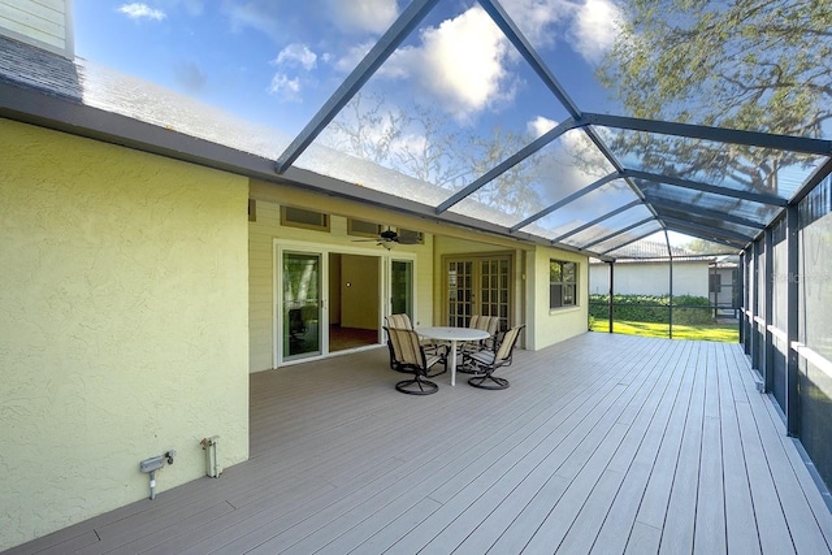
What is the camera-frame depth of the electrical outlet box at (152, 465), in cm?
242.2
